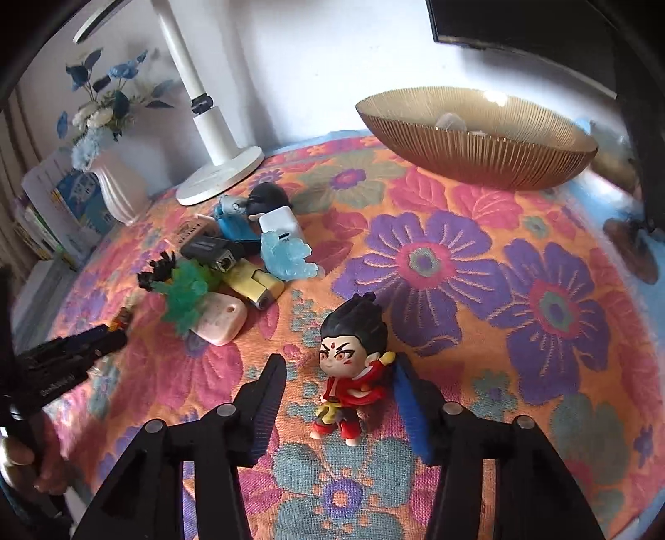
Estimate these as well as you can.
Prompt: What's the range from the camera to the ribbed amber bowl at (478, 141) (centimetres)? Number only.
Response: 12.2

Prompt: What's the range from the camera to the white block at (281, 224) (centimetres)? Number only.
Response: 17.4

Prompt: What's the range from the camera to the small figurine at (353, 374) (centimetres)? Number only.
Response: 10.3

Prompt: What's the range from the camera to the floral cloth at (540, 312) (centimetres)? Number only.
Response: 11.4

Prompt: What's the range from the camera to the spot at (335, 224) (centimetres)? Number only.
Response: 20.0

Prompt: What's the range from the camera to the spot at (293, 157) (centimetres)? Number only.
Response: 31.9

